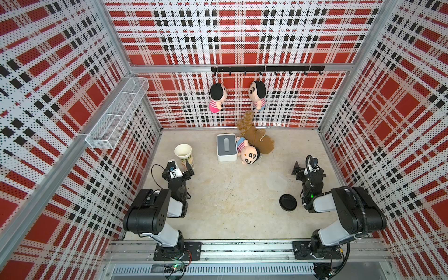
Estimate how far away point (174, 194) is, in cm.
67.3
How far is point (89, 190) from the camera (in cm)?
67.2
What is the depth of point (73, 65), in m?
0.61
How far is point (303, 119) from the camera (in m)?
1.24
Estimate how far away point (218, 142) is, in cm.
107.8
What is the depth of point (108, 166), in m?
0.78
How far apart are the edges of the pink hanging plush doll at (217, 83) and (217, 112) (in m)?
0.17
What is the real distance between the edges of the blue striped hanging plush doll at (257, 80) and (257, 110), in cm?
16.1
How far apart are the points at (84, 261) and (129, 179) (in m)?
0.38
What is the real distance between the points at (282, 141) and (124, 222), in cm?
97.6
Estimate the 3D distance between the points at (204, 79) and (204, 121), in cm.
34.7
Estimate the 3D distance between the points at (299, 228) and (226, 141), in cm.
64.2
